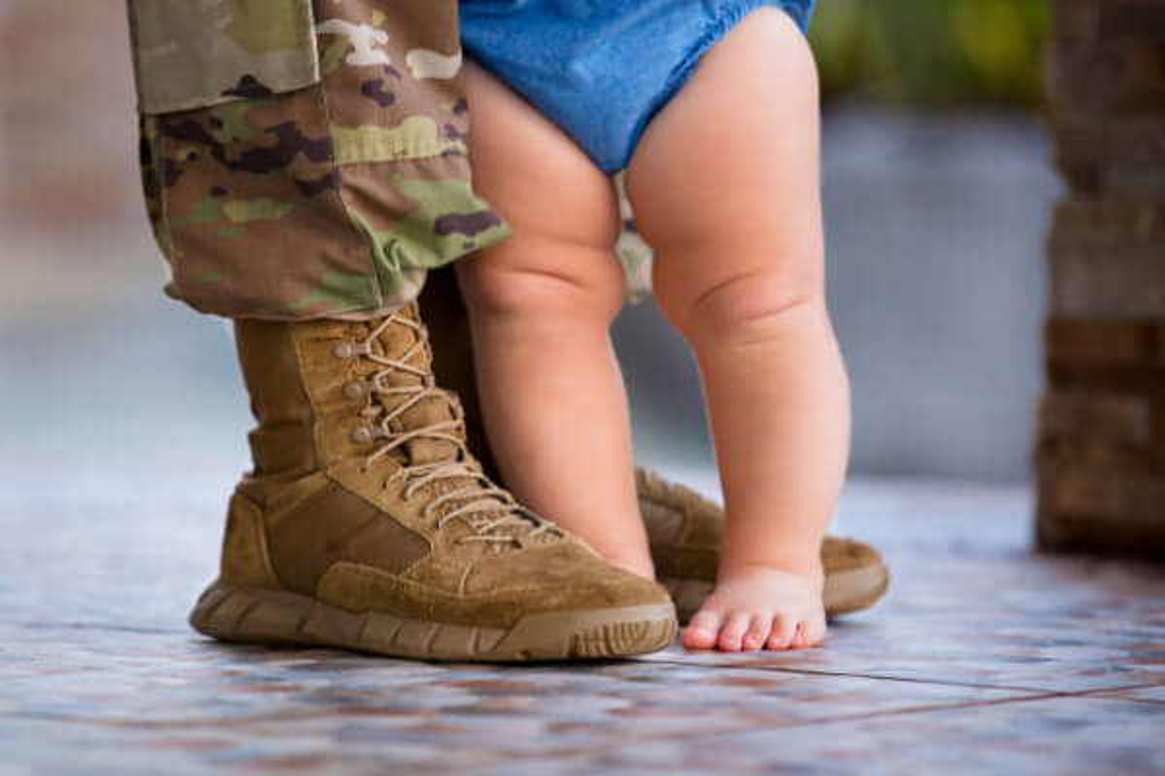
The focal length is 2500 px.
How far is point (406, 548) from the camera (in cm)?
153.3
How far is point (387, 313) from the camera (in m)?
1.592
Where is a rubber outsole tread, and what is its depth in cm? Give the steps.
Pixel: (428, 637)
Edges: (191, 617), (668, 641)
Size in pixels = √((668 - 191)² + (641 - 617)²) = 478 px
Physical size ≈ 28.5 cm
Depth = focal length × physical size / size in pixels = 2500 × 28.5 / 478 = 149.1 cm
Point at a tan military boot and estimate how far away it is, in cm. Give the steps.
Pixel: (397, 518)
Edges: (241, 363), (653, 650)
Size in pixels = √((653 - 241)² + (650 - 363)²) = 502 px
Physical size ≈ 31.5 cm
Depth = focal length × physical size / size in pixels = 2500 × 31.5 / 502 = 156.9 cm
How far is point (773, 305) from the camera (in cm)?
165.5
